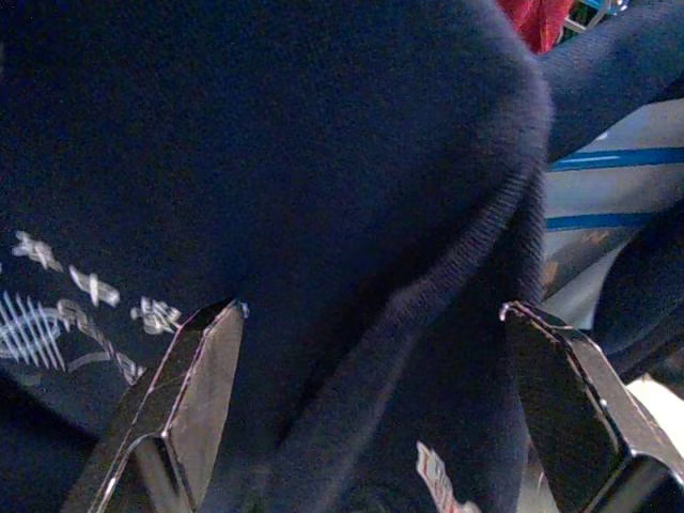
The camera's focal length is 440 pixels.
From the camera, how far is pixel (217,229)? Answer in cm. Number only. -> 10.4
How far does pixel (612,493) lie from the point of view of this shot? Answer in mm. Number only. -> 67
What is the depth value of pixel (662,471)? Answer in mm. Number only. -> 63
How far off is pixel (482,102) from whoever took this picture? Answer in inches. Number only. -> 3.5
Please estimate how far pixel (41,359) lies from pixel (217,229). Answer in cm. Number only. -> 9.2
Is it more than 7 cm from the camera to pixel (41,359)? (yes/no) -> Yes.
